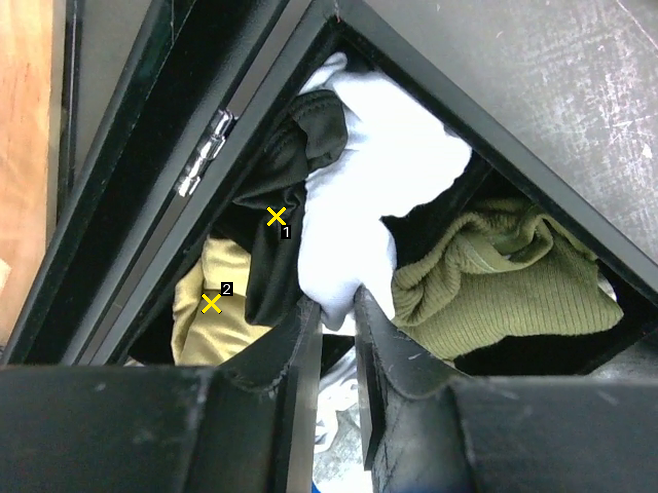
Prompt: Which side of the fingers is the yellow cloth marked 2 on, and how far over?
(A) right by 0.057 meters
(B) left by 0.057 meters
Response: (B)

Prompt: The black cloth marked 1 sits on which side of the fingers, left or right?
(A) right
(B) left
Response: (B)

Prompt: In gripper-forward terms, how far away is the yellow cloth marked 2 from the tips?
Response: 0.016 meters

